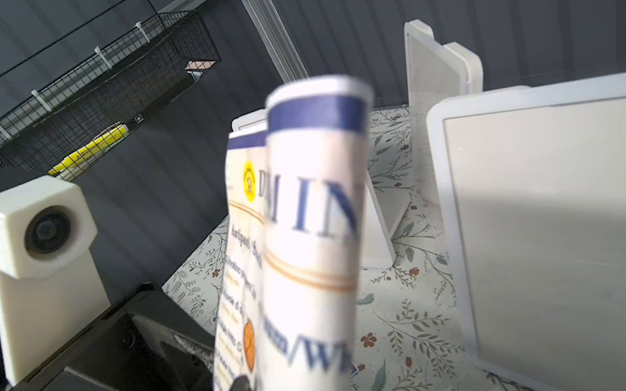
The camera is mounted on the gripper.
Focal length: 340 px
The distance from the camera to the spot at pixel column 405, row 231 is 18.4 in.
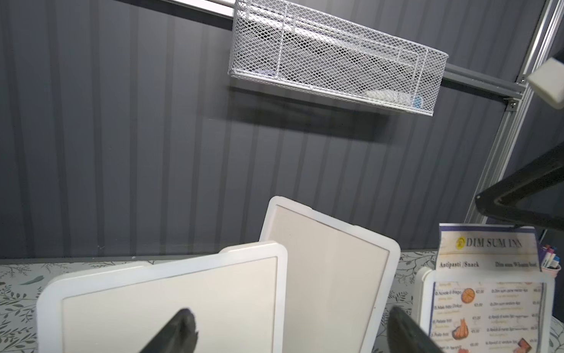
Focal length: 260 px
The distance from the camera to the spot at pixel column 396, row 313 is 3.5 in.
